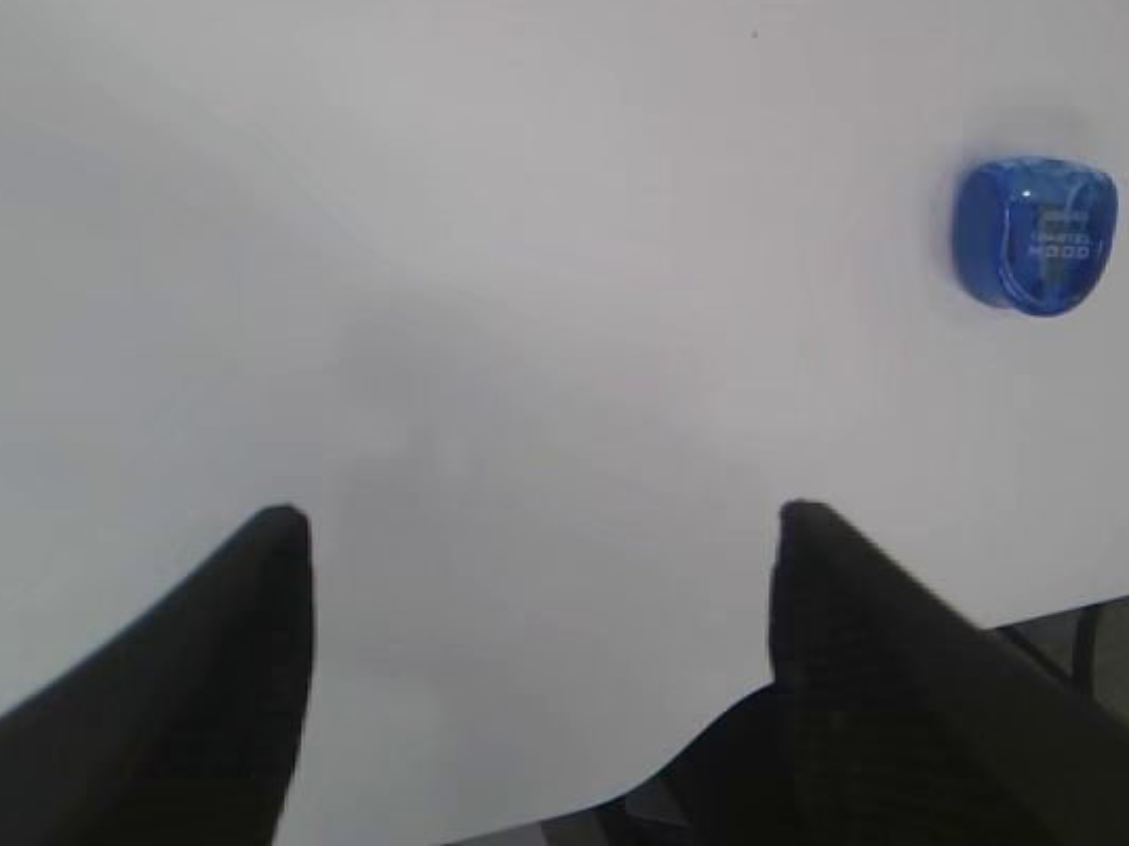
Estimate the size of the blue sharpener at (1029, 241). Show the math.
Real size ~ 4.0 cm
Edge pixels: (1016, 311), (1045, 156)
Size in pixels = sqrt((1045 - 1016)**2 + (311 - 156)**2) = 158 px
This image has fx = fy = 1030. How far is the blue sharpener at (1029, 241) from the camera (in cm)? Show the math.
Distance = focal length * real size / size in pixels = 1030 * 4.0 / 158 = 26.1 cm
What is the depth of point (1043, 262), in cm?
26.2
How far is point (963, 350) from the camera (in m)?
0.28
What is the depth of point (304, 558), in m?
0.12
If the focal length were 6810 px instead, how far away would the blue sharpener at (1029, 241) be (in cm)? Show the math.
Distance = focal length * real size / size in pixels = 6810 * 4.0 / 158 = 172.4 cm
